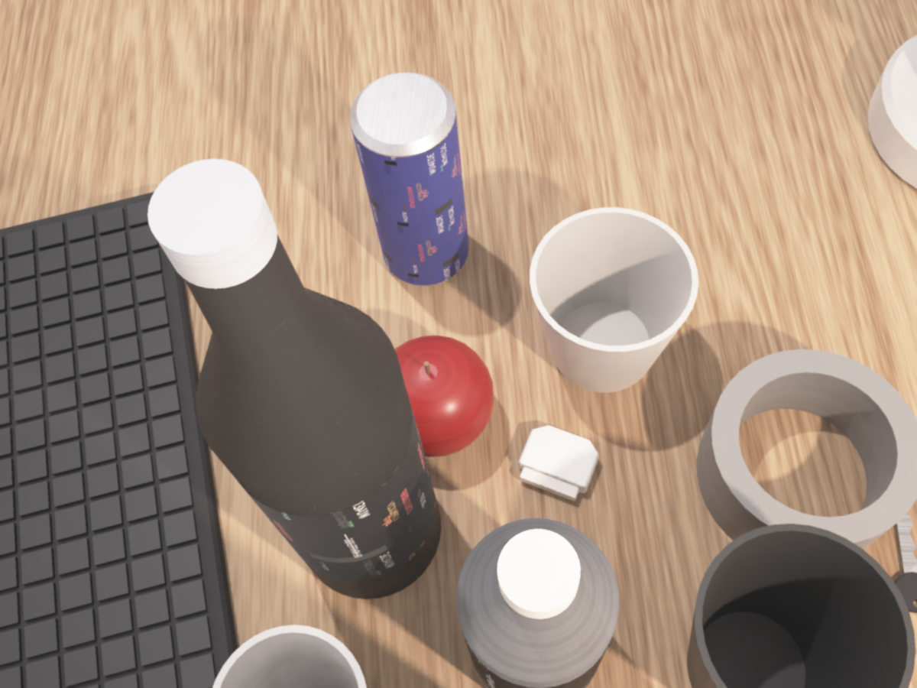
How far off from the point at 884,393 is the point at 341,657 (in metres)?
0.295

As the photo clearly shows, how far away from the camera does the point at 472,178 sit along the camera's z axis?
618 mm

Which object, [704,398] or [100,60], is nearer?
[704,398]

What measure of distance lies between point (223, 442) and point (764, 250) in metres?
0.375

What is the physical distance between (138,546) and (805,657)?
0.342m

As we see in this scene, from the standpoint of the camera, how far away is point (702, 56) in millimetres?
651

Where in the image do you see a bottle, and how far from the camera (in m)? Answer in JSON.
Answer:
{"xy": [299, 391], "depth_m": 0.309}

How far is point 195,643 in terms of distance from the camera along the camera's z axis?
48.0cm

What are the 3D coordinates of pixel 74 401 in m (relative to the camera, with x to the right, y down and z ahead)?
(-0.218, 0.033, 0.544)

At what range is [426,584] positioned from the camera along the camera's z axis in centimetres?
50.2

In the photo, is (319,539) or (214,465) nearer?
(319,539)

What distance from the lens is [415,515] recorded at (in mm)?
432

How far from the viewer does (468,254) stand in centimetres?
59.2

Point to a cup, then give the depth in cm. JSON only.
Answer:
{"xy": [611, 294], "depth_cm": 56.0}

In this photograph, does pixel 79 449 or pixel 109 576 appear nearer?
pixel 109 576

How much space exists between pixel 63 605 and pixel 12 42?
42.6 cm

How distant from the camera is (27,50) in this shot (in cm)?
69.3

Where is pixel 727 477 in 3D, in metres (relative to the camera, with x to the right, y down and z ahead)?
(0.131, 0.065, 0.469)

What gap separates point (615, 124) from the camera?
2.067 feet
